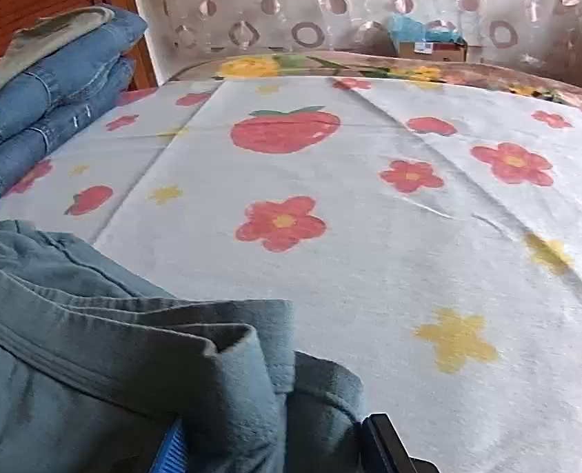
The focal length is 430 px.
The tissue box @ column 429, row 39 sits 5.5 feet from the camera.
The estimated depth of the spot at column 574, row 82 from the camera is 5.5 feet.
Measured from the camera, the spot at column 393, row 56 is 6.3 feet away.
Of the spot at column 505, row 258 and the pants @ column 85, row 398, the one farther from the camera is the spot at column 505, row 258.
